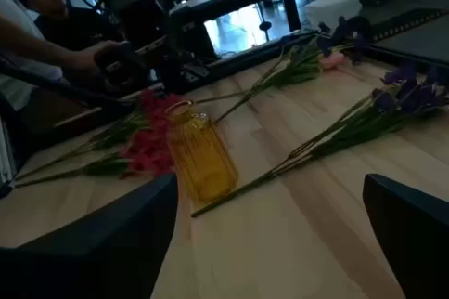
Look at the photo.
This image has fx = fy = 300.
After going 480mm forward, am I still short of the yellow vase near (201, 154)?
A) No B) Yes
A) No
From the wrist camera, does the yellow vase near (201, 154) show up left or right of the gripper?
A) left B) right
A) left
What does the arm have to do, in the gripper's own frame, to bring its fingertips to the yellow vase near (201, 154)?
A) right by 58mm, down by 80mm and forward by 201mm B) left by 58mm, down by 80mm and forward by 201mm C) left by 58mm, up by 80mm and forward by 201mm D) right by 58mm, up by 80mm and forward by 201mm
B) left by 58mm, down by 80mm and forward by 201mm
